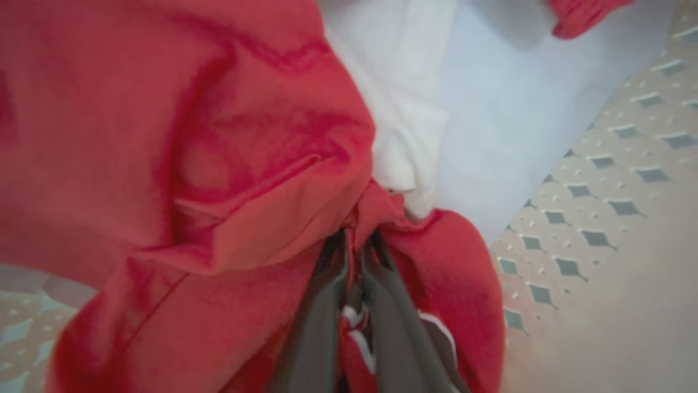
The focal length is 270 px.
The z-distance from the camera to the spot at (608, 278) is 0.075 m.
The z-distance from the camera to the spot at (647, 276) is 0.066 m.
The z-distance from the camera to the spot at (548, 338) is 0.080 m.
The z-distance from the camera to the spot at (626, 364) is 0.062 m.
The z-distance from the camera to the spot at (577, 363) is 0.071 m.
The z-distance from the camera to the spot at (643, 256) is 0.069 m.
